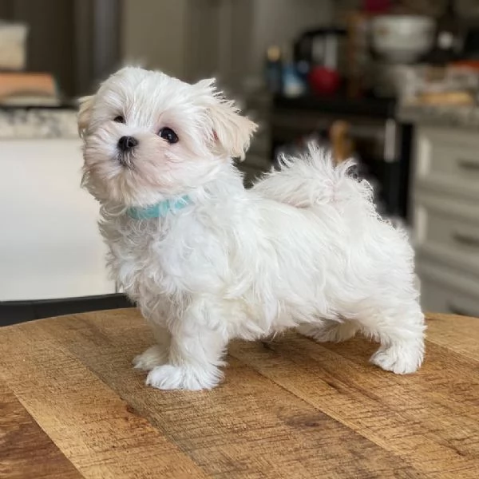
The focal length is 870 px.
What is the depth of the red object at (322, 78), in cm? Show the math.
Edge pixels: (308, 80), (339, 80)
Physical size ~ 13.1 cm
Apparent size = 339 - 308 = 31 px
Depth = focal length * physical size / apparent size = 870 * 13.1 / 31 = 367.6 cm
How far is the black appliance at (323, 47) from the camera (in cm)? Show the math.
Edge pixels: (292, 49), (338, 49)
Physical size ~ 21.0 cm
Apparent size = 338 - 292 = 46 px
Depth = focal length * physical size / apparent size = 870 * 21.0 / 46 = 397.2 cm
